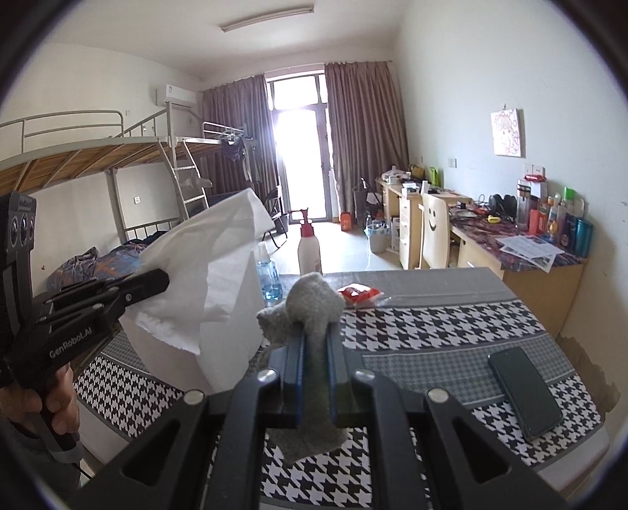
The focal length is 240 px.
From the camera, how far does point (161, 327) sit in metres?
0.14

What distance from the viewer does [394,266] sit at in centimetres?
233.7

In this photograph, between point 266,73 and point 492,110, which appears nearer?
point 492,110

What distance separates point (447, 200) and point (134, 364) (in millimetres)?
2034

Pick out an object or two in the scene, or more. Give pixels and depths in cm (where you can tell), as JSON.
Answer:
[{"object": "desk", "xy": [431, 325], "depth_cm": 38.9}, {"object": "red packet", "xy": [358, 294], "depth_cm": 47.3}, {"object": "phone", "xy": [524, 392]}, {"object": "gray cloth", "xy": [309, 302], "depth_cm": 11.9}]

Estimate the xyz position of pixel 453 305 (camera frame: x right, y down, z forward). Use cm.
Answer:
(28.3, 7.9, 43.2)

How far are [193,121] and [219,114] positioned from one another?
47.7 centimetres

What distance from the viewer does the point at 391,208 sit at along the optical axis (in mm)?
2600

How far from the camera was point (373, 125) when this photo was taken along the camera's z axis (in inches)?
126.81

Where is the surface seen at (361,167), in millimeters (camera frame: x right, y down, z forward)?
(735, -1571, 3518)

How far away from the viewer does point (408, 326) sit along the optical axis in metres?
0.40

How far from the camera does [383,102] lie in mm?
3031

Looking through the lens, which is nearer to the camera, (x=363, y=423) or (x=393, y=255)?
(x=363, y=423)

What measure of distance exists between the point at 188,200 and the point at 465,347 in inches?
82.98

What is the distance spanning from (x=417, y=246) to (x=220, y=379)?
6.143 feet

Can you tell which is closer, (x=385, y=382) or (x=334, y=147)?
(x=385, y=382)

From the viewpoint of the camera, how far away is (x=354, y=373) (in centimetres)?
7.9

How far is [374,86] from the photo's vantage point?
2928 millimetres
